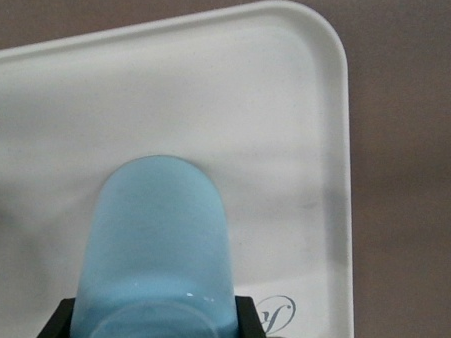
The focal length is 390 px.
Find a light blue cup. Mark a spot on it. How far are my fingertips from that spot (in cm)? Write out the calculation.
Where the fingertips would meet: at (157, 314), depth ~ 16.4 cm
Light blue cup: at (153, 328), depth ~ 12.1 cm
Ahead = object depth - fingertip depth = 12.1 - 16.4 = -4.3 cm
Right of the fingertips ~ 0.1 cm
Down from the fingertips ~ -1.2 cm
Distance = sqrt(ahead**2 + right**2 + down**2) = sqrt((-4.3)**2 + 0.1**2 + (-1.2)**2) = 4.5 cm
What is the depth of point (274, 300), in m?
0.222
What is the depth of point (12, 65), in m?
0.172
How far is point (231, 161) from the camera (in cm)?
19.2
